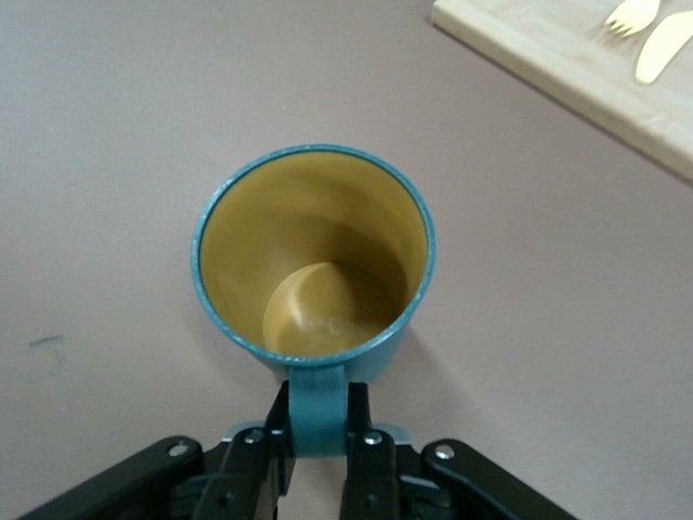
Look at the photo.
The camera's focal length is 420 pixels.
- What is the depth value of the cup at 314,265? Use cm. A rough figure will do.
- Roughly 24 cm from the viewpoint.
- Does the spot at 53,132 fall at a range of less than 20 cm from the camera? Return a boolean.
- False
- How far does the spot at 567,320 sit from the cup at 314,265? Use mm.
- I'd say 145 mm.
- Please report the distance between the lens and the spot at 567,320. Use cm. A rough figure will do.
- Its depth is about 23 cm.
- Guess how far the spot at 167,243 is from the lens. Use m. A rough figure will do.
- Maybe 0.27 m.
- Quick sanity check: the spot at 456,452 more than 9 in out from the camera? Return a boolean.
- False
